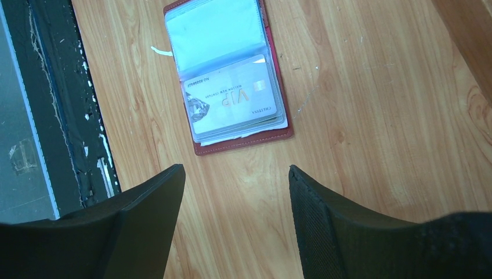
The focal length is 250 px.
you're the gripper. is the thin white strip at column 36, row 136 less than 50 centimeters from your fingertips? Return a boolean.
true
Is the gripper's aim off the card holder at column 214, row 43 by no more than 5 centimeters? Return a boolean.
true
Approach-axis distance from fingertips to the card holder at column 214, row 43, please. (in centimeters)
~13.8 centimeters
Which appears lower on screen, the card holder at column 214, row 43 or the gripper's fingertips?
the gripper's fingertips
